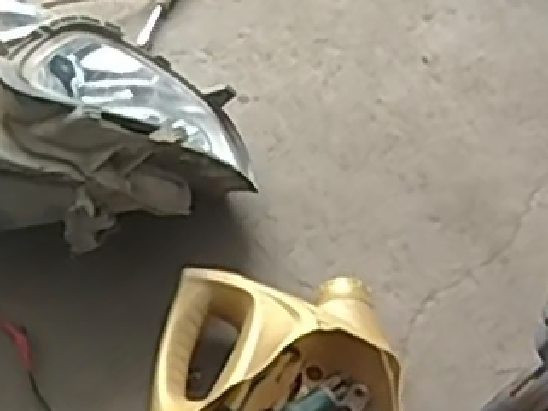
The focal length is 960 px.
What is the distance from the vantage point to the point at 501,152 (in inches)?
43.99

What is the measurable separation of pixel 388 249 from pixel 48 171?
377 millimetres

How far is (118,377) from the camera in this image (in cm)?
86.6

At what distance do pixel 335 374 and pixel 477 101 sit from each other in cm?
44.1

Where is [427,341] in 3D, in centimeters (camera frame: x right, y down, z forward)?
(14.6, 13.1, 94.3)

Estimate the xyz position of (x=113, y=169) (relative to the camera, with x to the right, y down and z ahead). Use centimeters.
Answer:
(-14.0, -3.1, 82.9)

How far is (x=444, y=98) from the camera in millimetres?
1166

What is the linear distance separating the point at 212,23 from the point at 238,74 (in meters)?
0.096

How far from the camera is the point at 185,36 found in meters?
1.167

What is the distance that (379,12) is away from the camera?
1243 millimetres

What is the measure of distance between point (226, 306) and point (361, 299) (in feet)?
0.397

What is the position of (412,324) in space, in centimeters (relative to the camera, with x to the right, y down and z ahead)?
(13.2, 11.6, 95.1)

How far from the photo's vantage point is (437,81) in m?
1.182

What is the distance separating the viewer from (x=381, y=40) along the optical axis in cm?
121.3

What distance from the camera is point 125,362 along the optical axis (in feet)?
2.883

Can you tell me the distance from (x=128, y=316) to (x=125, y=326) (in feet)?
0.042

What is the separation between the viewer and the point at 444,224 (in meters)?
1.037
